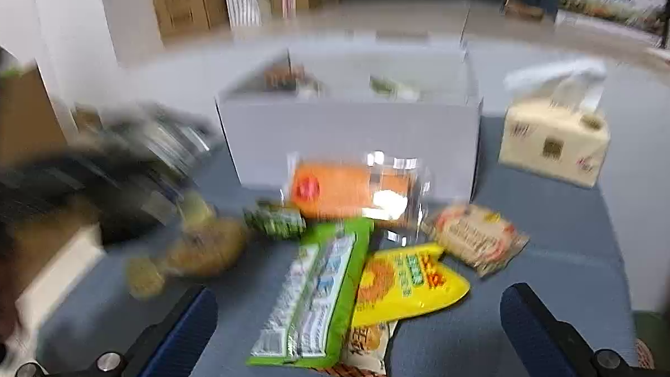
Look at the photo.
Query: Hey, the place where the yellow bag near (407, 278) is: how would the green pack near (312, 300) have to move to get there, in the camera's left/right, up/down and forward/back?
Result: 0.073 m right, 0.013 m up and 0.016 m forward.
Query: With the gripper fingers opening to 0.12 m, is the yellow bag near (407, 278) narrow enough to fit between them? (Y/N)
Result: Y.
Query: Quick one: in the image, is the orange pack near (351, 188) right of the round cracker pack near (479, 233) or left of it?
Result: Left.
